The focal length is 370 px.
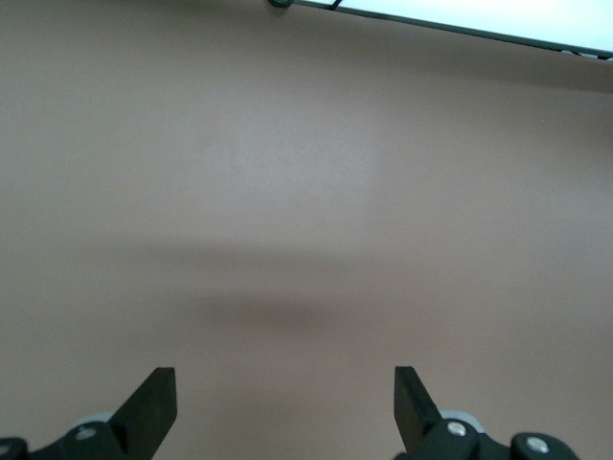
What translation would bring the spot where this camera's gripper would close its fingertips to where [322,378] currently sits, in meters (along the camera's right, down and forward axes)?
(0.029, 0.153, 0.391)

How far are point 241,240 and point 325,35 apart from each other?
0.988 feet

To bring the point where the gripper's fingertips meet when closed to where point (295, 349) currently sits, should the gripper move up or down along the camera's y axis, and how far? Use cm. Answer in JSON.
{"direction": "down", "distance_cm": 10.7}

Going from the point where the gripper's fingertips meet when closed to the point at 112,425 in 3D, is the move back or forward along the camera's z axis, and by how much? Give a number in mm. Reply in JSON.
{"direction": "back", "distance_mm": 50}

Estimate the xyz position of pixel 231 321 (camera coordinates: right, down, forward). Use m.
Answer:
(-0.112, 0.125, 0.531)

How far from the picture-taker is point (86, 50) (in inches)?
18.58

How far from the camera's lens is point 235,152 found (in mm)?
506

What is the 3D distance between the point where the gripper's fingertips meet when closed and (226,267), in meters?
0.37

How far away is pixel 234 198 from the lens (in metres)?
0.51

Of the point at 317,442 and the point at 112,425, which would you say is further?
the point at 317,442

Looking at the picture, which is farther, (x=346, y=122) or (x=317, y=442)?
(x=317, y=442)

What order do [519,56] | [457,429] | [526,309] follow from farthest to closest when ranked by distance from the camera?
[526,309] → [519,56] → [457,429]

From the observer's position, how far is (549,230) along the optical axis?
56.9cm

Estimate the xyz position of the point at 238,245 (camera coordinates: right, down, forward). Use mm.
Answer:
(-100, 16, 520)

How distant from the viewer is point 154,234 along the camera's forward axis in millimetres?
506

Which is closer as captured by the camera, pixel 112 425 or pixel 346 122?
pixel 112 425

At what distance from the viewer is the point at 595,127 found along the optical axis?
21.97 inches

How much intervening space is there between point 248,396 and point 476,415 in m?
0.36

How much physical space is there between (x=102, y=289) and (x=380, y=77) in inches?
19.10

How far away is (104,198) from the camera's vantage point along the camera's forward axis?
49.4 centimetres

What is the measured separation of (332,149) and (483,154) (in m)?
0.22

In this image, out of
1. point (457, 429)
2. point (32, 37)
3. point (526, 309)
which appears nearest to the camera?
point (457, 429)

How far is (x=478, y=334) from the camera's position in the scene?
57.5 centimetres

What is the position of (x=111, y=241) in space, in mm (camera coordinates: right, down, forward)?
(-269, 11, 501)

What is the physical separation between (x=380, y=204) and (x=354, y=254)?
8.1cm

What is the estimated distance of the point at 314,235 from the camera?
530mm

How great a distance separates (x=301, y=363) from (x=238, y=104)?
0.38 meters
